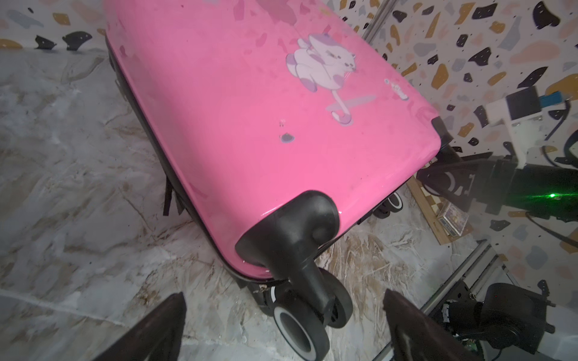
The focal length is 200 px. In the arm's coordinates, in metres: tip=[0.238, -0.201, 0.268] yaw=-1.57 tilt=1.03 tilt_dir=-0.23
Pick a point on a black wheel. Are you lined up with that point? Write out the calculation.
Black wheel: pixel (342, 313)
Spot straight below the gripper: (224, 308)
Gap right in the picture ~ 0.071 m
Gap up in the picture ~ -0.006 m
Picture right, in the arm's axes = (cos(yaw), sin(yaw)) = (cos(-1.57), sin(-1.57)) = (0.001, -1.000)
Picture up, in the arm's axes = (-sin(yaw), cos(yaw)) = (1.000, 0.001)
Move = gap right * picture right + gap up * picture up = 0.071 * (0.001, -1.000) + (-0.006) * (1.000, 0.001) = (-0.006, -0.071) m
Goal = tip + move = (0.238, -0.201) + (-0.006, -0.071) = (0.232, -0.272) m
Distance to move = sqrt((-0.006)**2 + (-0.071)**2) = 0.071 m
Lined up (within 0.02 m)? 0.071 >= 0.02, so no
